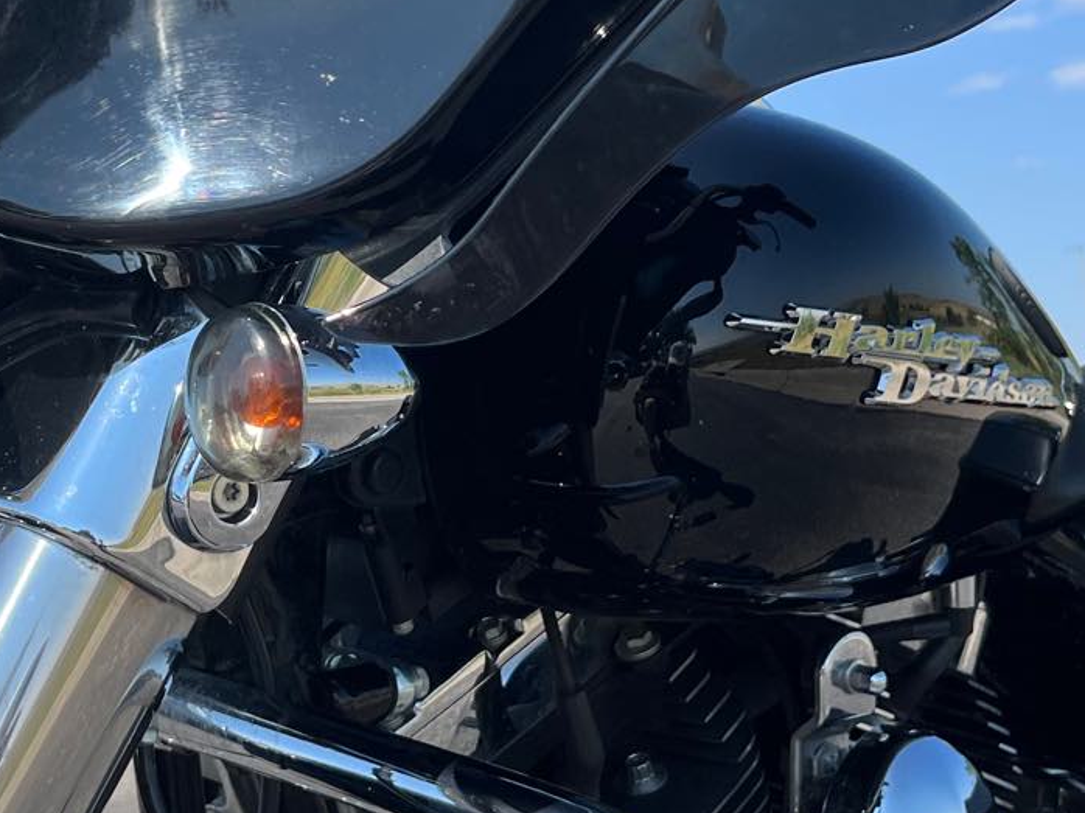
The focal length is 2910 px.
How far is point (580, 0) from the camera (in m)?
1.108
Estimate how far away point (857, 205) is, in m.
1.381
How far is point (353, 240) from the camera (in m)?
1.090
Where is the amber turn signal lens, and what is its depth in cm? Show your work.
Position in the image: (246, 395)
Opposite edges: (246, 307), (252, 479)
Apparent size = sqrt((252 - 246)^2 + (479 - 307)^2) = 172 px
Real size ≈ 6.3 cm
Distance from the camera = focal length * real size / apparent size = 2910 * 6.3 / 172 = 106.6 cm
